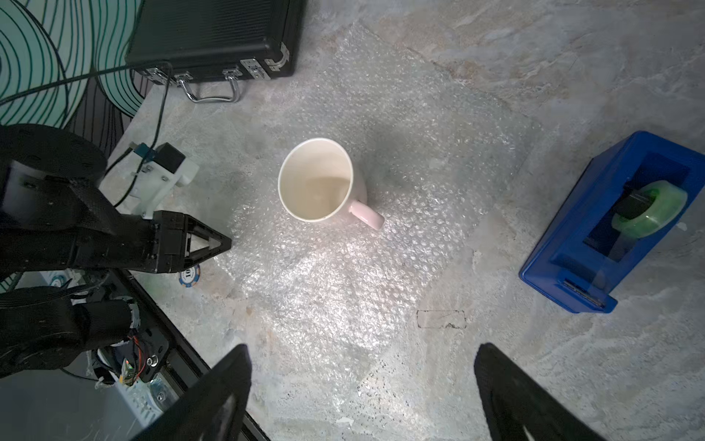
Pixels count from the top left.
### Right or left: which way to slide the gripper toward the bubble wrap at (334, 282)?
Left.

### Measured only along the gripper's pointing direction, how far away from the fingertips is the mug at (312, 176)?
22.8 cm from the fingertips.

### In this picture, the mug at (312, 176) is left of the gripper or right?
From what I can see, left.

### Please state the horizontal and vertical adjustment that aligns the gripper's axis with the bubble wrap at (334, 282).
It's 3.4 cm to the left and 13.2 cm down in the gripper's frame.

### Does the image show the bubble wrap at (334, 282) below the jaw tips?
No.

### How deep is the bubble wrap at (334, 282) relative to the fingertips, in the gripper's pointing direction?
19.7 cm in the pointing direction.

